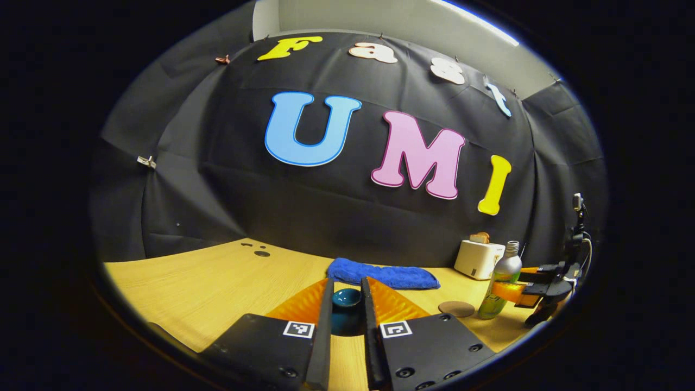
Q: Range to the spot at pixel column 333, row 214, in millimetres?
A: 568 millimetres.
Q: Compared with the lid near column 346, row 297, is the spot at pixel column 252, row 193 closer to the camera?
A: No.
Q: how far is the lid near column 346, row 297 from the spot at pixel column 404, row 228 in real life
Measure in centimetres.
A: 50.2 centimetres.
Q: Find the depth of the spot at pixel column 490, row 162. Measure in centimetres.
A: 55.9 centimetres.
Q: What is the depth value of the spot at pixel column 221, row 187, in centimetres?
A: 51.7 centimetres.
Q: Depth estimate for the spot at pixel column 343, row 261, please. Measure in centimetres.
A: 52.3 centimetres.
